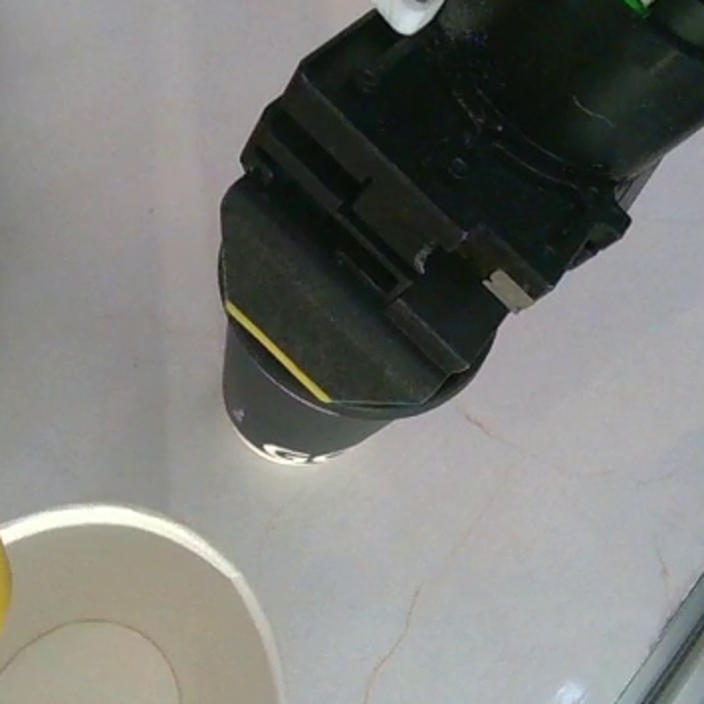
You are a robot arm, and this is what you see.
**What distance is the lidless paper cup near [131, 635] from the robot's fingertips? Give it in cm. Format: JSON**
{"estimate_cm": 20.1}

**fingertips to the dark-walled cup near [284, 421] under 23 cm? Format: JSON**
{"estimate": true}

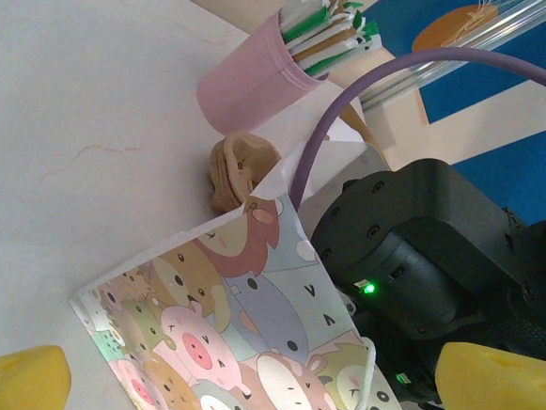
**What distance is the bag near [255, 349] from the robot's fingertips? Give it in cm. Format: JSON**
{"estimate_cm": 10.6}

